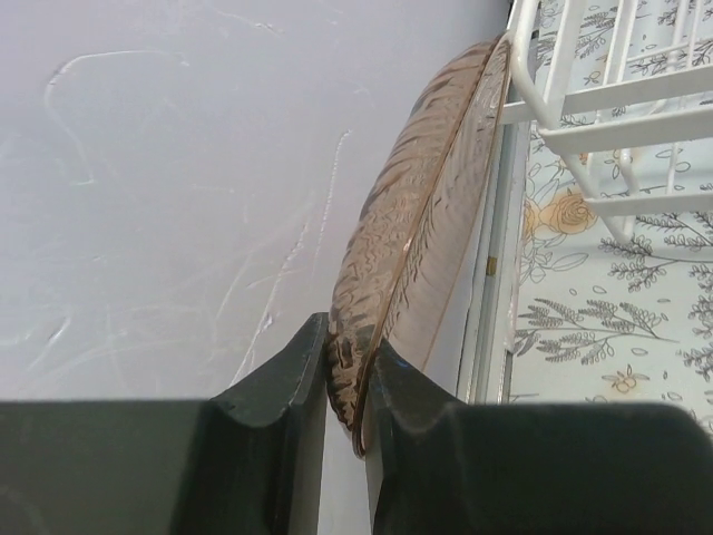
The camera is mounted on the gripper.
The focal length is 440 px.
Depth-wise, of point 48,230 and point 303,294, the nearer is point 48,230.
Between point 643,84 and point 577,317, the nearer to the camera turns out to be point 643,84.
In the real scene, point 48,230 and point 628,132 are separated by 200 millimetres, point to point.
In this photo, of point 628,132 and point 309,172, the more distant one is point 309,172.
In camera coordinates, point 509,506 has a depth of 29 millimetres.
